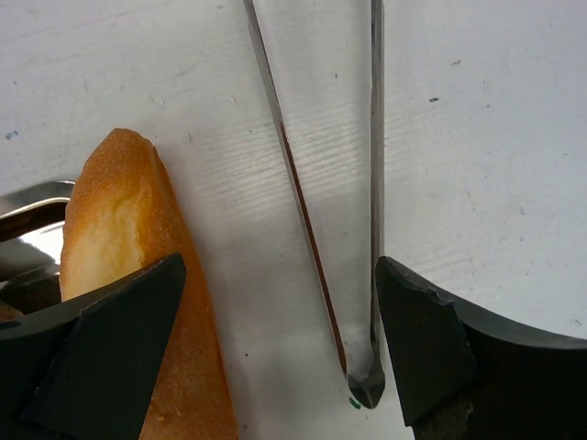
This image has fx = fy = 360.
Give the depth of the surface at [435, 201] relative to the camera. 18.7 centimetres
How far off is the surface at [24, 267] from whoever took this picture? 19.1 centimetres
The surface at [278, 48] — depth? 18.4 centimetres
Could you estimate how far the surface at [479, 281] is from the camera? 18.9 centimetres
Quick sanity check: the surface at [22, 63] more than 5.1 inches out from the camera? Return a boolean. true
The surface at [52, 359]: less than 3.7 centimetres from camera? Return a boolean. false
